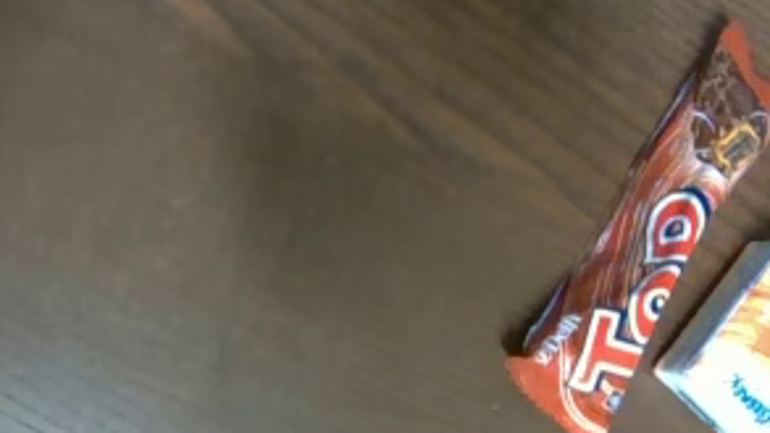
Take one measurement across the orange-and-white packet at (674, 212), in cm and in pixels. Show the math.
Actual span ≈ 17.0 cm
Endpoints: (548, 413), (758, 80)
Apparent span = √((758 − 548)² + (413 − 80)²) = 394 px
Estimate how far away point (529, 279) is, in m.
0.352
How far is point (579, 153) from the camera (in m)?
0.356
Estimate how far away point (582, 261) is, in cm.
35.5
